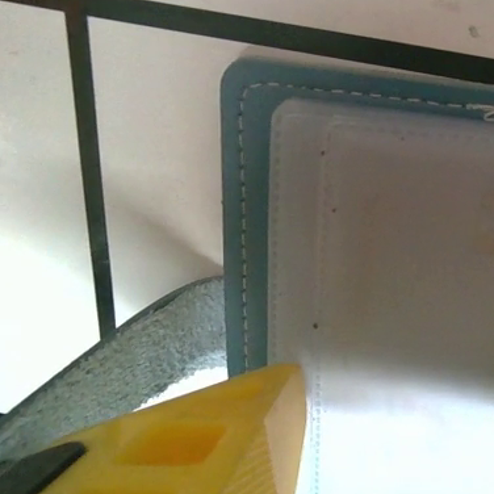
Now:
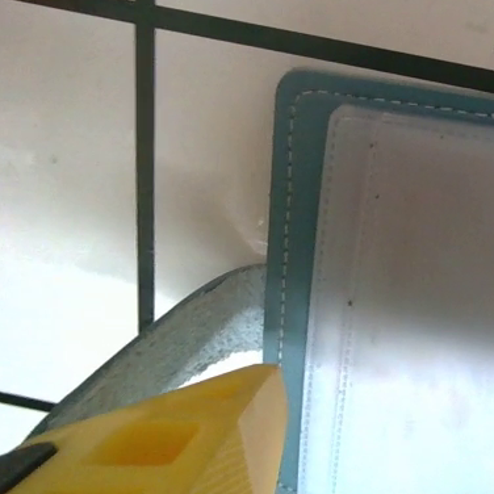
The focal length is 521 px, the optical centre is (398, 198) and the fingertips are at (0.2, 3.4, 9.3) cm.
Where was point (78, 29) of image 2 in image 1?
[1, 19]
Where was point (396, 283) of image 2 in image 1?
[362, 301]
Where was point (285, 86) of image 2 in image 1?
[230, 78]
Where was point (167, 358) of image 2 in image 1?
[114, 381]
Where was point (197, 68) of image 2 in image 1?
[136, 60]
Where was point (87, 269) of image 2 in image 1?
[40, 279]
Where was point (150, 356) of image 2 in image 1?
[99, 377]
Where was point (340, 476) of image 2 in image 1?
out of view
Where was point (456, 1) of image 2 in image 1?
out of view
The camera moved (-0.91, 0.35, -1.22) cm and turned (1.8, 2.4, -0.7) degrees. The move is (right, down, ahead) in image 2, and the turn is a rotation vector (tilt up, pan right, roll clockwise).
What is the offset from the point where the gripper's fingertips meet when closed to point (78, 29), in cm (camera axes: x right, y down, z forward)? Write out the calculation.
In image 1: (1, 19)
Lens distortion: small
Without the rotation = (1, 19) rotated by (-1.8, -2.4, 0.7) degrees = (-28, 26)
Disparity in x = -28 − 78 = -106 px
Pixels from centre = -28 − 398 = -426 px
Depth = (focal length × move right − pixels from centre × move ahead) ÷ disparity = (521 × (-0.91) − (-426) × (-1.22)) ÷ (-106) = (-474.11 − 519.72) ÷ (-106) = -993.83 ÷ (-106) = 9.4 cm
Right of the camera ≈ -5.9 cm
Down from the camera ≈ -3.1 cm
From the fingertips = (right, down, depth) − fingertips = (-5.9, -3.1, 9.4) − (0.2, 3.4, 9.3) = (-6.1, -6.5, 0.1) cm
If I closed now, would that point be between the fingertips? no
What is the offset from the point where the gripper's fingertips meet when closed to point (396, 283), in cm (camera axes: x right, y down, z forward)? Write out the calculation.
In image 1: (362, 301)
Lens distortion: small
Without the rotation = (362, 301) rotated by (-1.8, -2.4, 0.7) degrees = (338, 318)
Disparity in x = 338 − 396 = -58 px
Pixels from centre = 338 − 398 = -60 px
Depth = (focal length × move right − pixels from centre × move ahead) ÷ disparity = (521 × (-0.91) − (-60) × (-1.22)) ÷ (-58) = (-474.11 − 73.2) ÷ (-58) = -547.31 ÷ (-58) = 9.4 cm
Right of the camera = (x − centre x) × depth ÷ focal length = (396 − 398) × 9.4 ÷ 521 = 0.0 cm
Down from the camera = (y − centre y) × depth ÷ focal length = (283 − 198) × 9.4 ÷ 521 = 1.5 cm
From the fingertips = (right, down, depth) − fingertips = (0.0, 1.5, 9.4) − (0.2, 3.4, 9.3) = (-0.2, -1.9, 0.1) cm
If I closed now, would that point be between the fingertips? maybe
